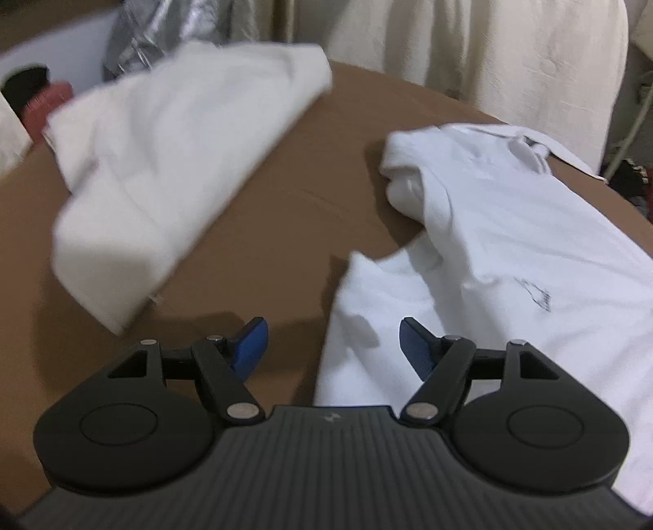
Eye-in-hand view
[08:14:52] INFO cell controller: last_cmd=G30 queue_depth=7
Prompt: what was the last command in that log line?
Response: G30

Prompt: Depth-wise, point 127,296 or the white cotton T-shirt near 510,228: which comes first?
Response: point 127,296

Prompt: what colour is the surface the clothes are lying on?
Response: brown

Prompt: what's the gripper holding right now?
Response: nothing, it's empty

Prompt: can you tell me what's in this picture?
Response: a black gripper with blue-padded fingers is over a brown surface with a white shirt and another piece of folded white fabric lying on it.

